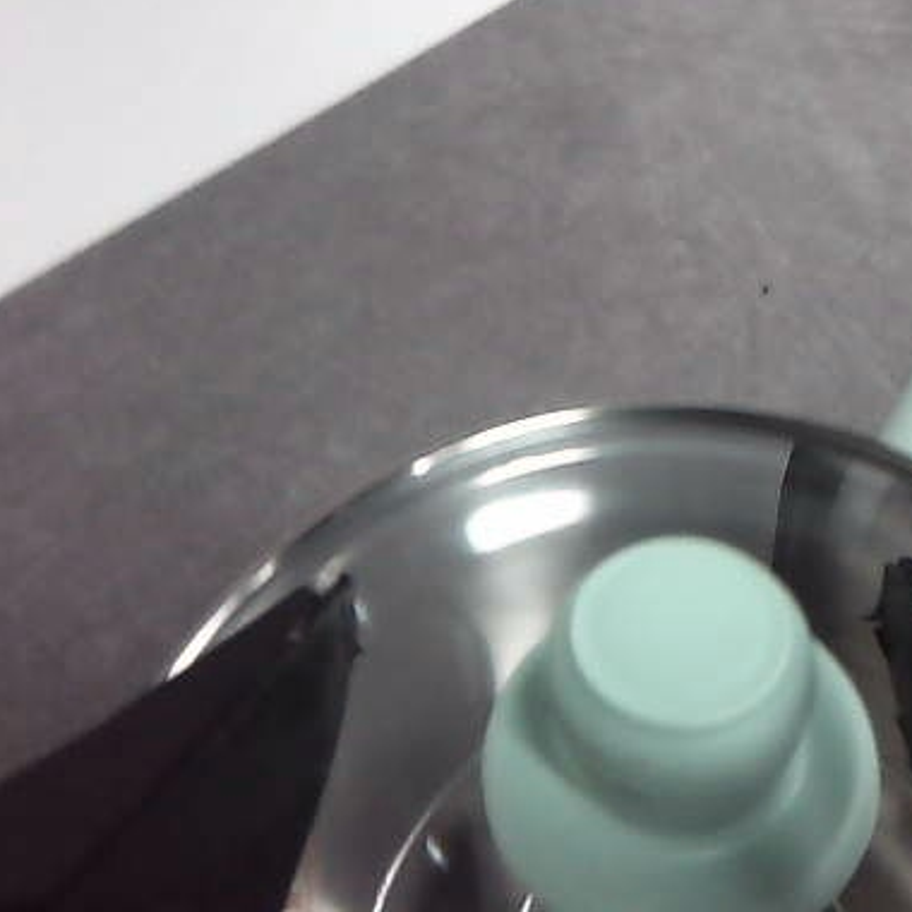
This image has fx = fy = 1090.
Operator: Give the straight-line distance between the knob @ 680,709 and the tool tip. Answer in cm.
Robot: 1.3 cm
